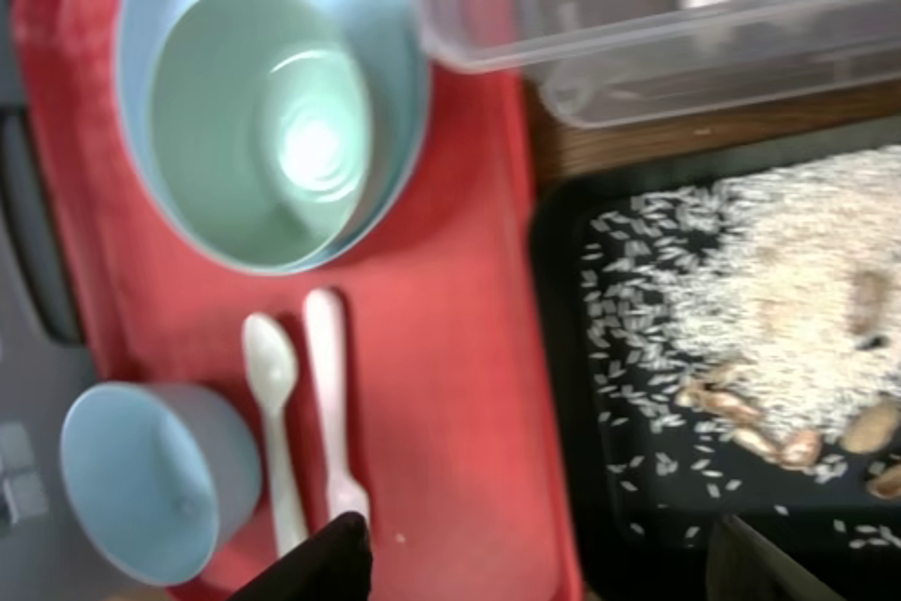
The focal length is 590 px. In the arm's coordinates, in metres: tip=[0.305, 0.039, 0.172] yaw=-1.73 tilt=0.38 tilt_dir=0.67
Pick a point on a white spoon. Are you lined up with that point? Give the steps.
White spoon: at (271, 354)
Going straight down, the gripper lands at: (653, 338)
Gap right in the picture ≈ -0.207 m
Gap up in the picture ≈ -0.022 m
Picture right, in the arm's axes = (cos(yaw), sin(yaw)) = (cos(-1.73), sin(-1.73)) = (-0.159, -0.987)
Picture up, in the arm's axes = (-sin(yaw), cos(yaw)) = (0.987, -0.159)
Move = gap right × picture right + gap up × picture up = -0.207 × (-0.159, -0.987) + (-0.022) × (0.987, -0.159) = (0.011, 0.208) m
New position = tip + move = (0.305, 0.039) + (0.011, 0.208) = (0.316, 0.247) m
Distance to move = √(0.011² + 0.208²) = 0.208 m
Lined up (within 0.02 m)? 0.208 ≥ 0.02, so no
